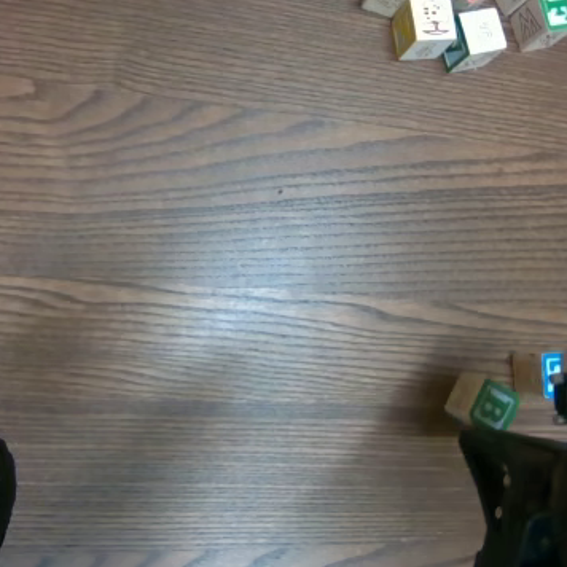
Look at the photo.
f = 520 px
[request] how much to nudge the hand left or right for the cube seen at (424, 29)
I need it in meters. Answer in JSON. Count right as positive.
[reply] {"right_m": 0.099}
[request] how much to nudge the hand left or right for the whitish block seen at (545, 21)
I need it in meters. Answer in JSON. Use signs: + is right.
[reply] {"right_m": 0.191}
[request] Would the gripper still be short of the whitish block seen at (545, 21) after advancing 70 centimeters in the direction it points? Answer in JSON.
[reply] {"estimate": false}
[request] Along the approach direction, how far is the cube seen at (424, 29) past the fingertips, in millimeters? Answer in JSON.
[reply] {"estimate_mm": 311}
